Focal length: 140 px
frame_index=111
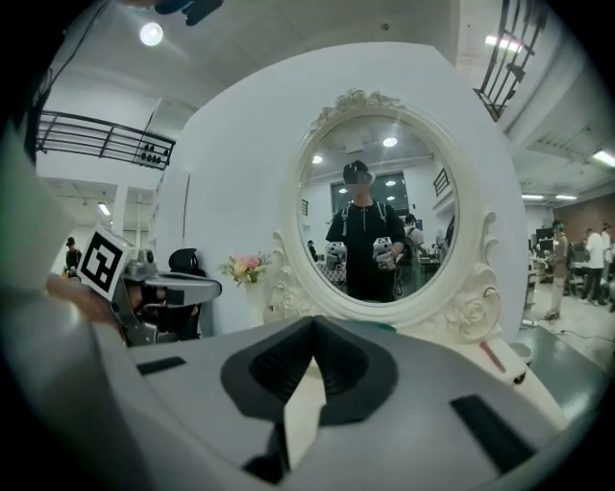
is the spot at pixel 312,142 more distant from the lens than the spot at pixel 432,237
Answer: Yes
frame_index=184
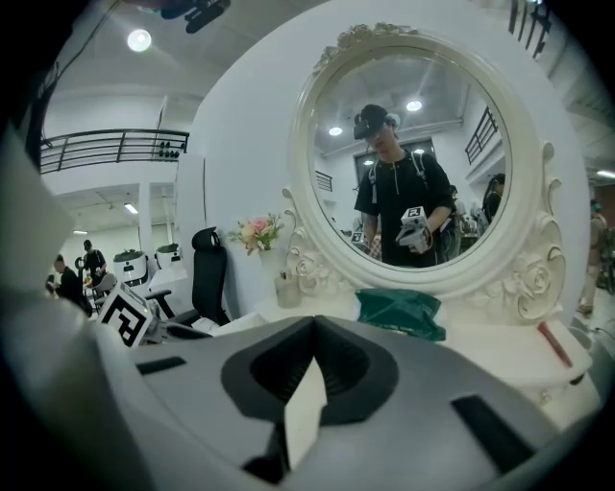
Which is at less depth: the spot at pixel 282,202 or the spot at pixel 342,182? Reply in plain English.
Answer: The spot at pixel 342,182 is nearer.
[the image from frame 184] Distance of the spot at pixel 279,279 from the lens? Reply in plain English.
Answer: The camera is 37.2 cm from the spot at pixel 279,279.
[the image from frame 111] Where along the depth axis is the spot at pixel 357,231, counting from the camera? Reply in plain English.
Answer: I'd say 39.9 cm.
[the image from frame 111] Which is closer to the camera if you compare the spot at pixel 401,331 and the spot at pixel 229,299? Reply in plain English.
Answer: Looks like the spot at pixel 401,331.
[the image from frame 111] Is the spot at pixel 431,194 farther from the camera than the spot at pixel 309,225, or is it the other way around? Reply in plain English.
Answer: I think the spot at pixel 309,225.
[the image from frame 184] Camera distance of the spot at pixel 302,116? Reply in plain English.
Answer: I'd say 32.6 cm.
